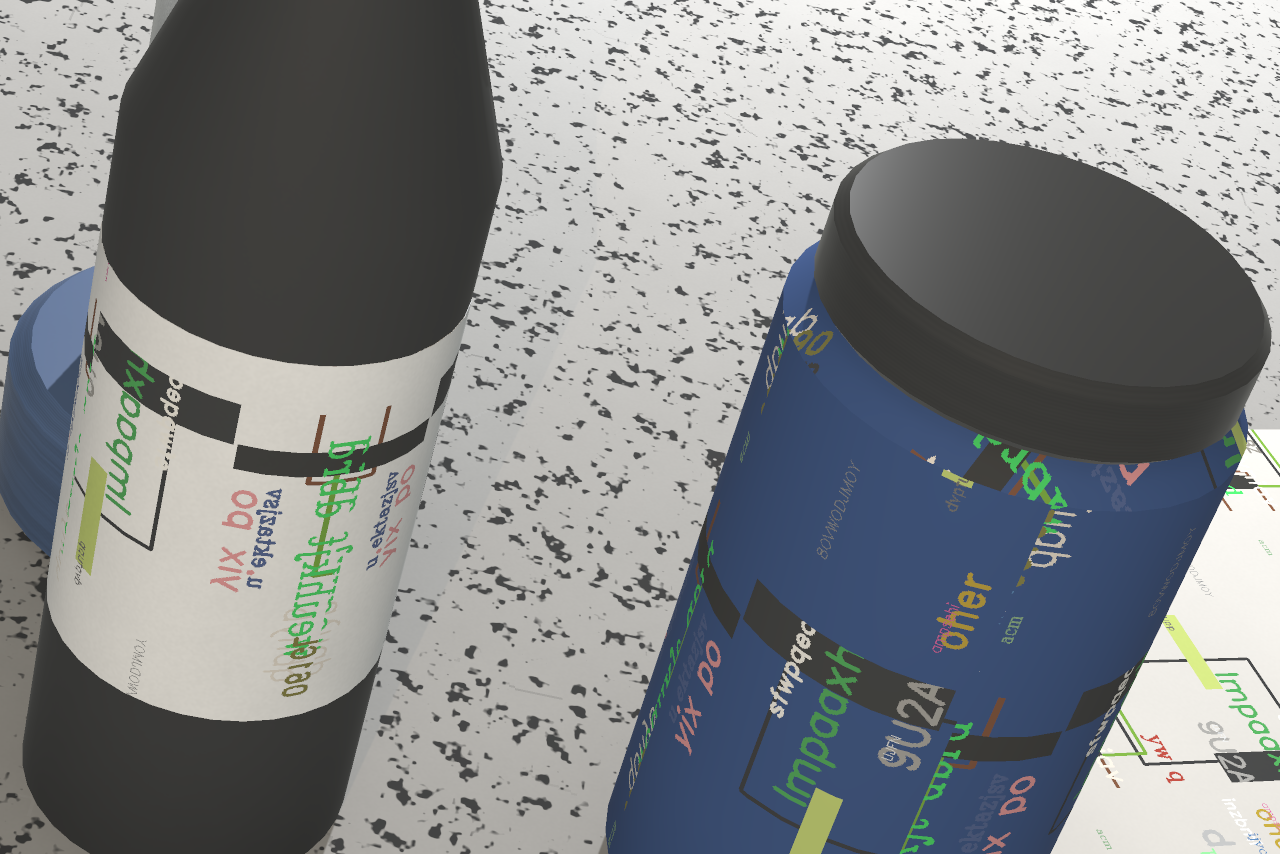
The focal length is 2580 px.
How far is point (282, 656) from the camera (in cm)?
42.9
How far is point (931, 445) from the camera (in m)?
0.392
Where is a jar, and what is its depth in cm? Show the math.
Location: (946, 514)
Endpoints: (723, 466), (1164, 615)
Span in the image = sqrt((1164 - 723)^2 + (615 - 466)^2) = 465 px
Real span ≈ 7.6 cm
Depth = focal length * real span / span in the image = 2580 * 7.6 / 465 = 42.2 cm
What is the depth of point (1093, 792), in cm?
50.4
